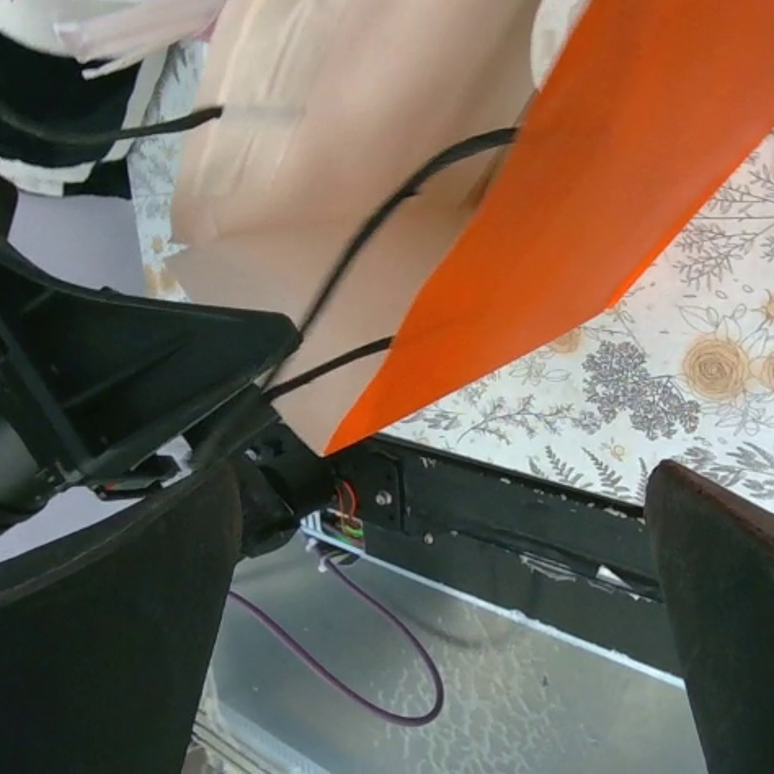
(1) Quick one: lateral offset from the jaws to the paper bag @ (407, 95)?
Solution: 0.017 m left to line up with the paper bag @ (407, 95).
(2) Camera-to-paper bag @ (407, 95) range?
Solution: The camera is 0.316 m from the paper bag @ (407, 95).
